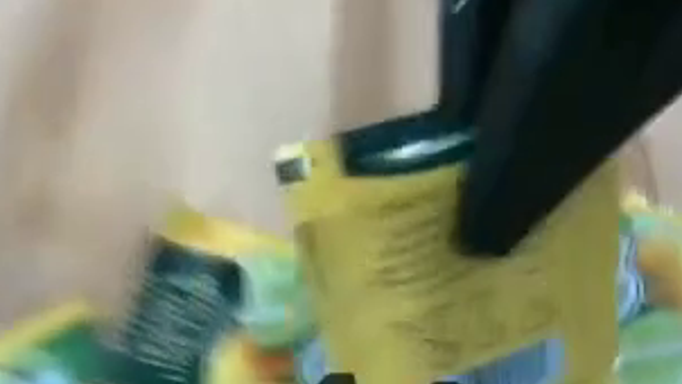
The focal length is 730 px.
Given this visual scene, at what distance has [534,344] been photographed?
156 millimetres

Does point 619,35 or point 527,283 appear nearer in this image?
point 619,35

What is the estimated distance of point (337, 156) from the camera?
5.07 inches

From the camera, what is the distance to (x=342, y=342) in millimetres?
139

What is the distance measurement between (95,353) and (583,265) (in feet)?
0.402

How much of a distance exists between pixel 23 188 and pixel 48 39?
5.5 cm

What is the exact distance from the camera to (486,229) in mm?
131

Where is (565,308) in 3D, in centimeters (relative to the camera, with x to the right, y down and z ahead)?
(4.9, 2.5, 15.7)

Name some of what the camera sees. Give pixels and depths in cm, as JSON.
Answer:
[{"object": "yellow sachet", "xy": [443, 299], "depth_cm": 14.1}]

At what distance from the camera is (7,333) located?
191mm

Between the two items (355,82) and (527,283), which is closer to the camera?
(527,283)

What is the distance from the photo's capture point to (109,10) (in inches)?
9.83

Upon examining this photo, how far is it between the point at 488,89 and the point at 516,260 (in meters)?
0.037

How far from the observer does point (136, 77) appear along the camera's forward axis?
23.6 cm

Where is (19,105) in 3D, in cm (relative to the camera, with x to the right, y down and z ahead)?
(-9.9, -2.6, 22.9)

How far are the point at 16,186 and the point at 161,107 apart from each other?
4.9cm

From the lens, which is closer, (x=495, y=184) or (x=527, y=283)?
(x=495, y=184)

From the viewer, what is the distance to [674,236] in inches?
8.46
